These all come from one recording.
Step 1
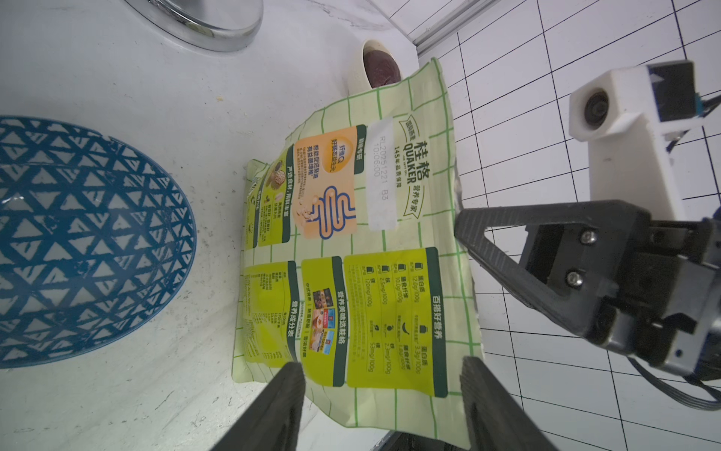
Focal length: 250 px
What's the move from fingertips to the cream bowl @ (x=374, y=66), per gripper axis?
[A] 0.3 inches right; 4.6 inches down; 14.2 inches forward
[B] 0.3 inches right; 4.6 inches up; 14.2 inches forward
[B] 0.3 inches right; 4.6 inches up; 14.2 inches forward

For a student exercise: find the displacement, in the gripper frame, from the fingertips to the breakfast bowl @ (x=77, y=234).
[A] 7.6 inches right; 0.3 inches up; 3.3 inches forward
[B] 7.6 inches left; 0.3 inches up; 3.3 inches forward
[B] 7.6 inches left; 0.3 inches up; 3.3 inches forward

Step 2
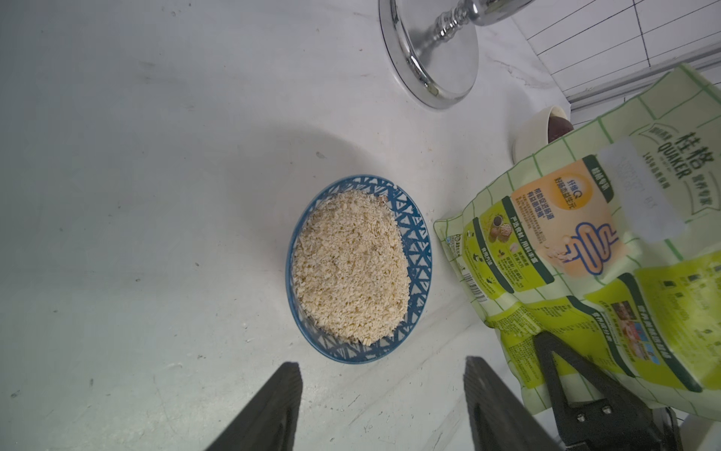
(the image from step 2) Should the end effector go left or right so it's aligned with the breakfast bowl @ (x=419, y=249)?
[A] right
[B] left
[A] right

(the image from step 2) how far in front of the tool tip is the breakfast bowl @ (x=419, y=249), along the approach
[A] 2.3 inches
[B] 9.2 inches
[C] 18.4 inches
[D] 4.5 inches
[D] 4.5 inches

